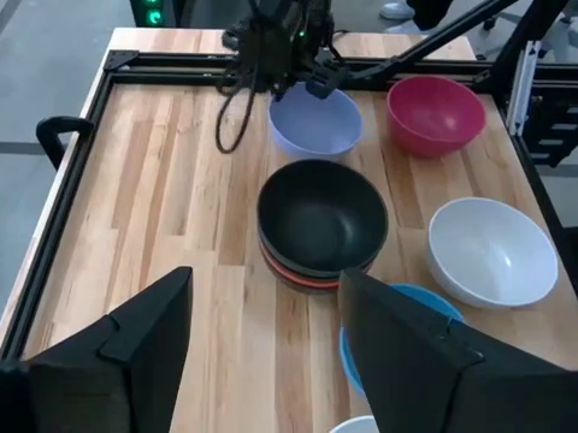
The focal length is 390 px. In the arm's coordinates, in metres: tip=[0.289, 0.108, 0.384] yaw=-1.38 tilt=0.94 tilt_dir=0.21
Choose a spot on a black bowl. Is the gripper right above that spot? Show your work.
Black bowl: at (322, 212)
Where the gripper would land: (260, 432)
Offset right in the picture: about 0.088 m
Offset up in the picture: about 0.251 m
Picture right, in the arm's axes = (cos(yaw), sin(yaw)) = (cos(-1.38), sin(-1.38)) = (0.190, -0.982)
Picture up, in the arm's axes = (-sin(yaw), cos(yaw)) = (0.982, 0.190)
Move = offset right * picture right + offset up * picture up = 0.088 * (0.190, -0.982) + 0.251 * (0.982, 0.190) = (0.263, -0.039) m
Goal = tip + move = (0.289, 0.108) + (0.263, -0.039) = (0.552, 0.069) m
Length of the move = sqrt(0.263^2 + (-0.039)^2) = 0.266 m
Lined up (within 0.02 m)? 0.266 >= 0.02, so no
